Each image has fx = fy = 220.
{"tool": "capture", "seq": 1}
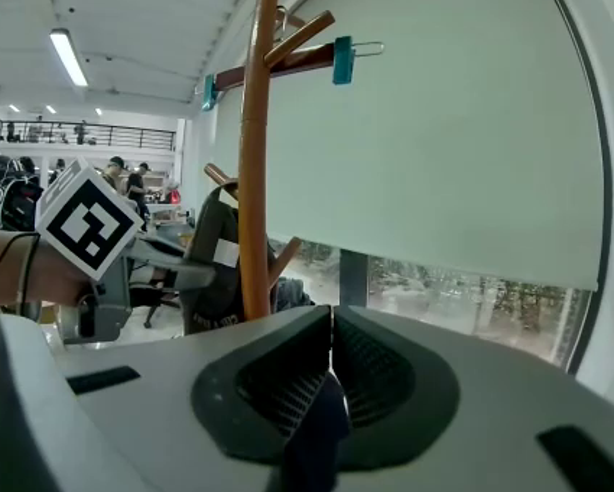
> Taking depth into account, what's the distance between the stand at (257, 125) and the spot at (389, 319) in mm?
239
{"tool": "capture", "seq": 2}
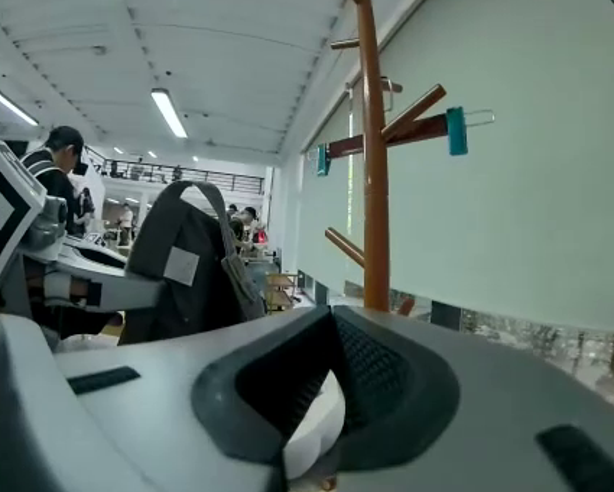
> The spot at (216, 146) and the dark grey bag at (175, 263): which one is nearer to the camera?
dark grey bag at (175, 263)
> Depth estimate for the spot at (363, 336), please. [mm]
88
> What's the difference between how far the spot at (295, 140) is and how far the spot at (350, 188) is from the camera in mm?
1492
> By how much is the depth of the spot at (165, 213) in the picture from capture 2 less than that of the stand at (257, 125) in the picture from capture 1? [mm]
39
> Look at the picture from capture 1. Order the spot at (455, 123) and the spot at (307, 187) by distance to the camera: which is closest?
spot at (455, 123)
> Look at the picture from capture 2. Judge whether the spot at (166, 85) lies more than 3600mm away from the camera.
No.
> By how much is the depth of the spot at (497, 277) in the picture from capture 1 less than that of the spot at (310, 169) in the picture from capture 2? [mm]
2257
